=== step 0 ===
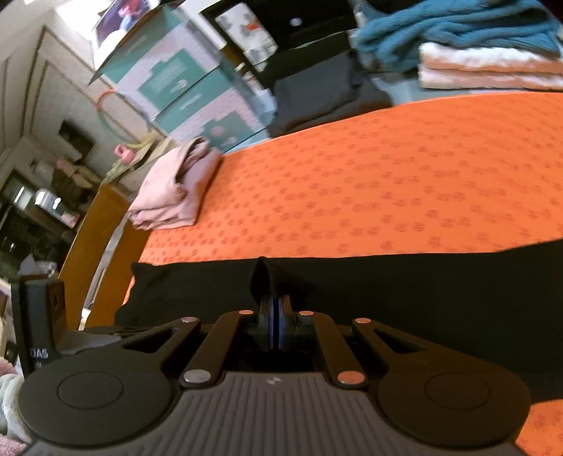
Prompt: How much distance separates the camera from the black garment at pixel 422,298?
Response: Approximately 0.176 metres

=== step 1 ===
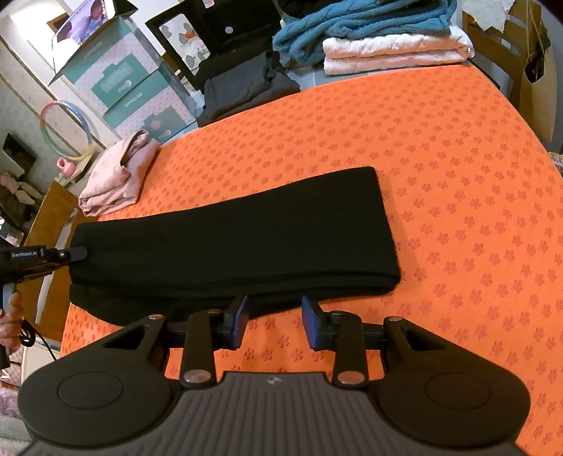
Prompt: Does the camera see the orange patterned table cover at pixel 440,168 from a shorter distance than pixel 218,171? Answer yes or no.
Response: Yes

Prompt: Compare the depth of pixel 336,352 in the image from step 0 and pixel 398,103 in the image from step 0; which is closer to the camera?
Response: Pixel 336,352 in the image from step 0

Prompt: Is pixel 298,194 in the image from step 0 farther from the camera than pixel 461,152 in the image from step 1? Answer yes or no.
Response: Yes

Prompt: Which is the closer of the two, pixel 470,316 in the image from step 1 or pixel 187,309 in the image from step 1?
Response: Pixel 470,316 in the image from step 1

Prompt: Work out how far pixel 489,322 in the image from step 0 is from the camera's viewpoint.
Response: Approximately 0.136 metres

